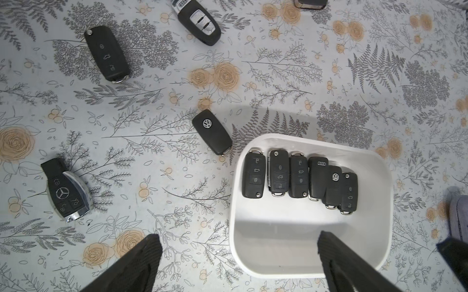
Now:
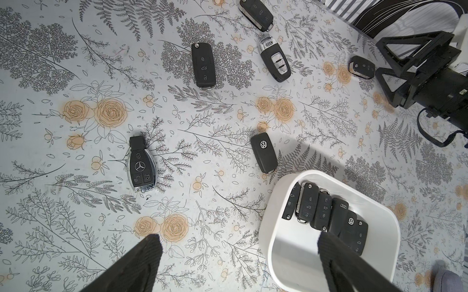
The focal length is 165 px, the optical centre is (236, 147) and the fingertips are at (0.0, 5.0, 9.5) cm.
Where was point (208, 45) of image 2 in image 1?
[105, 27]
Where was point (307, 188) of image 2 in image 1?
[274, 157]
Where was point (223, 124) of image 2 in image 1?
[156, 115]
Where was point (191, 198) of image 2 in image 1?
[141, 209]
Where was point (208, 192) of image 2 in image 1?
[160, 196]
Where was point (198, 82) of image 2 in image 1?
[106, 75]
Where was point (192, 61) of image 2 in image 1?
[92, 53]
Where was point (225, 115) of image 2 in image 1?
[155, 104]
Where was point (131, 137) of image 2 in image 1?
[42, 164]
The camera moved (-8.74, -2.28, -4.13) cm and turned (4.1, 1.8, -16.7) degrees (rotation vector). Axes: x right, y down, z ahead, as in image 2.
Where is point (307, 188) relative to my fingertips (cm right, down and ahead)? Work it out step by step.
Match in image 1: (274, 157)
Lens distortion: small
With the camera's turn undone = (274, 157) rotated by (-4.1, -1.8, 16.7) degrees = (263, 178)
Shift in x = 263 - 307 = -44 px
Pixels from centre = 263 - 236 = 27 px
Depth = (focal length × move right - pixels from centre × move ahead) / shift = (165 × (-8.74) - 27 × (-4.13)) / (-44) = (-1442.1 - (-111.51)) / (-44) = -1330.59 / (-44) = 30.2 cm
Right of the camera ≈ 13.0 cm
Down from the camera ≈ 7.2 cm
From the fingertips = (right, down, depth) - fingertips = (13.0, 7.2, 30.2) - (0.0, 5.0, 9.5) = (13.0, 2.2, 20.7) cm
Between the fingers? no
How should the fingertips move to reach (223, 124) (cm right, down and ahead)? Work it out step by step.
Match in image 1: (156, 115)
Lens distortion: small
With the camera's turn undone = (156, 115) rotated by (-4.1, -1.8, 16.7) degrees = (162, 104)
Shift in x = 162 - 223 = -61 px
Pixels from centre = 162 - 236 = -74 px
Depth = (focal length × move right - pixels from centre × move ahead) / shift = (165 × (-8.74) - (-74) × (-4.13)) / (-61) = (-1442.1 - 305.62) / (-61) = -1747.72 / (-61) = 28.7 cm
Right of the camera ≈ -2.2 cm
Down from the camera ≈ -3.7 cm
From the fingertips = (right, down, depth) - fingertips = (-2.2, -3.7, 28.7) - (0.0, 5.0, 9.5) = (-2.2, -8.7, 19.2) cm
Between the fingers? no
